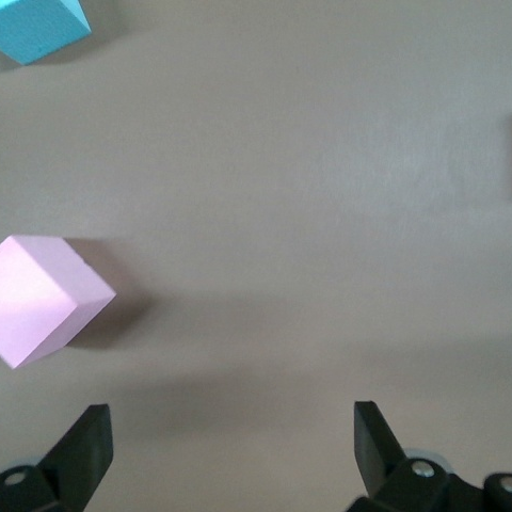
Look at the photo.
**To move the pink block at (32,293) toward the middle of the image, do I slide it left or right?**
right

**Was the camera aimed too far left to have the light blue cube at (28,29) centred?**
no

